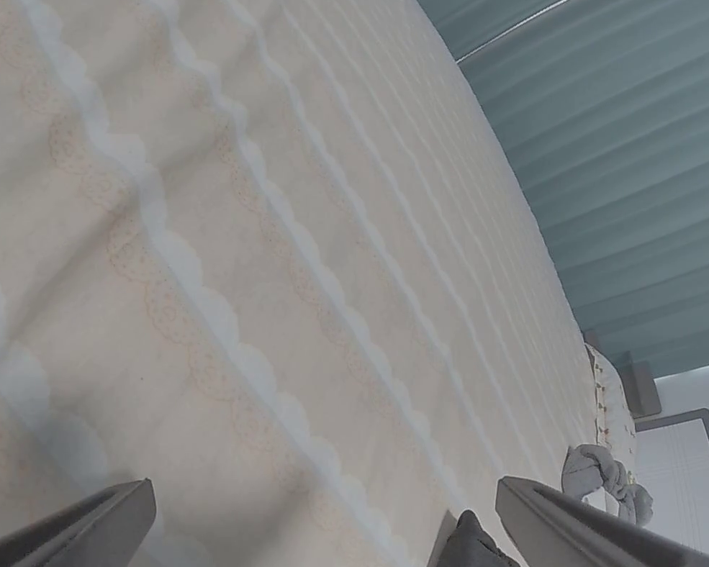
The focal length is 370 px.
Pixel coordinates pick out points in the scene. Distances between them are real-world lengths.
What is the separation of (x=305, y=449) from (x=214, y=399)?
53 mm

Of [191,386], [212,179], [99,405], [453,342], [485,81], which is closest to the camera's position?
[99,405]

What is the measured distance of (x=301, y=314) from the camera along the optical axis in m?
0.190

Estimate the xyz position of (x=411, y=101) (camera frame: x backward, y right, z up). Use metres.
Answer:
(-0.479, 0.079, 0.246)

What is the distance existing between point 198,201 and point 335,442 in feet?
0.439

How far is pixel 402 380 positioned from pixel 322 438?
8.5 centimetres

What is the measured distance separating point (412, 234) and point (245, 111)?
0.588ft

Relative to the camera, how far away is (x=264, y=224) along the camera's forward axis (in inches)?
7.43

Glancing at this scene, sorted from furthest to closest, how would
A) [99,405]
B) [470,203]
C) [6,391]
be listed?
[470,203], [99,405], [6,391]

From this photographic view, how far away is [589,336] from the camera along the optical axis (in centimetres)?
162.3

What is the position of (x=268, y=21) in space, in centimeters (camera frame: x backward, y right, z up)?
(-25.8, -6.4, 20.9)

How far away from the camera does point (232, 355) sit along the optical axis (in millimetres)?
148

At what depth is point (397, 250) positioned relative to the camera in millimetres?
296

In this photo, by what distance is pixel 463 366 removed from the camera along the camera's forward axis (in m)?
0.326

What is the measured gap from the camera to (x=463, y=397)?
0.308 meters

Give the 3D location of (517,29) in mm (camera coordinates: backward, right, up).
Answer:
(-1225, 635, 968)

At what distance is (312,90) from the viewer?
0.274 metres

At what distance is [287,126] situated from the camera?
23.1cm

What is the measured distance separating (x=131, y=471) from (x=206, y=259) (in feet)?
0.295

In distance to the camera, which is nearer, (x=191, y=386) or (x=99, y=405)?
(x=99, y=405)

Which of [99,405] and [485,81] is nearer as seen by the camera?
[99,405]

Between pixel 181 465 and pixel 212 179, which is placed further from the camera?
pixel 212 179

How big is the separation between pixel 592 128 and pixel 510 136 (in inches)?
12.91
